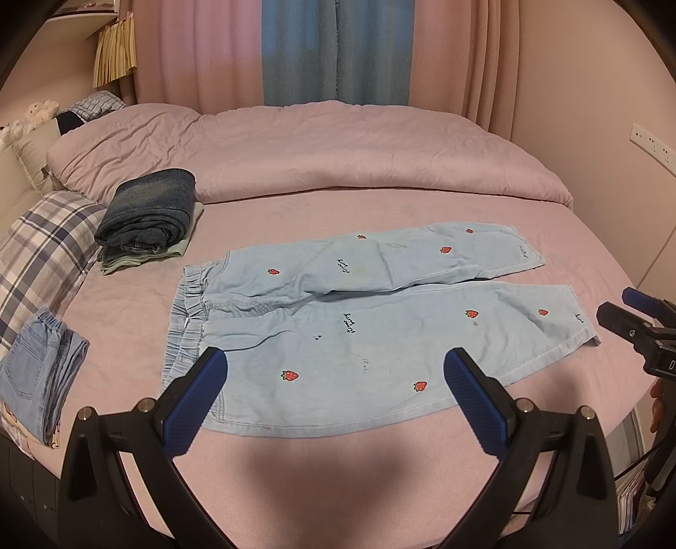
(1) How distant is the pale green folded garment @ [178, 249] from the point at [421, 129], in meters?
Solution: 0.861m
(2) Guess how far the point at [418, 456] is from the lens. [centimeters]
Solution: 21.2cm
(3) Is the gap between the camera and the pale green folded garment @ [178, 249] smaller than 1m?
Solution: Yes
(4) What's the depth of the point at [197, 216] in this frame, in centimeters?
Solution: 52.2cm
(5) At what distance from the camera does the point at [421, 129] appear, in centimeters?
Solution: 80.1cm
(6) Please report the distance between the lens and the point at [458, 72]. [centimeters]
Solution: 93.8cm
